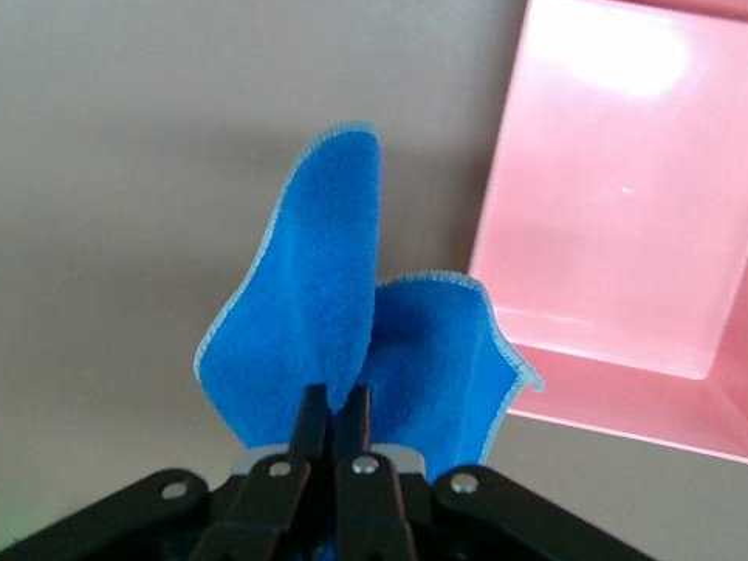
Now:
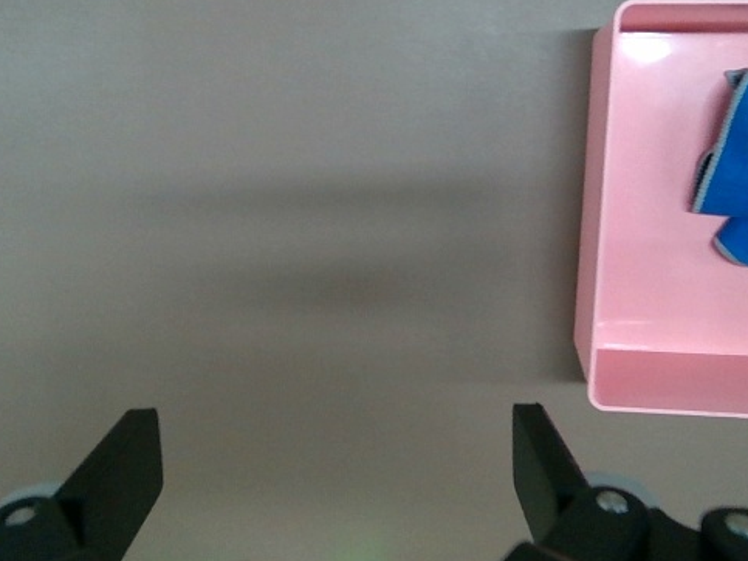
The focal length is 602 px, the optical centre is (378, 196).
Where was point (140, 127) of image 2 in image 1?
[12, 12]
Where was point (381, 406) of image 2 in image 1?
hidden
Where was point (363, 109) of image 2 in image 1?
[263, 32]
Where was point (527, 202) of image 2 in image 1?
[429, 166]
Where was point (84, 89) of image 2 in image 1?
out of view
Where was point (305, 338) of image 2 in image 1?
[171, 277]
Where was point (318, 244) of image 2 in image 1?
[196, 175]
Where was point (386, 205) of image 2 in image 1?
[275, 144]
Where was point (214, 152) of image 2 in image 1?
[93, 54]
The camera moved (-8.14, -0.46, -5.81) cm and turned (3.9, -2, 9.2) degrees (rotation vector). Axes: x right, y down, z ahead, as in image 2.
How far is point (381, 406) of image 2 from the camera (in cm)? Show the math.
In image 1: hidden, so can't triangulate
Depth ≈ 61.3 cm
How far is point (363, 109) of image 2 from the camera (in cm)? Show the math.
In image 1: (263, 32)
Lens distortion: small
With the camera's turn undone = (263, 32) rotated by (-3.9, 2, -9.2) degrees = (265, 94)
Shift in x = 265 − 363 = -98 px
Pixels from centre = 265 − 378 = -113 px
Depth = (focal length × move right − pixels from centre × move ahead) / shift = (602 × (-8.14) − (-113) × (-5.81)) / (-98) = (-4900.28 − 656.53) / (-98) = -5556.81 / (-98) = 56.7 cm
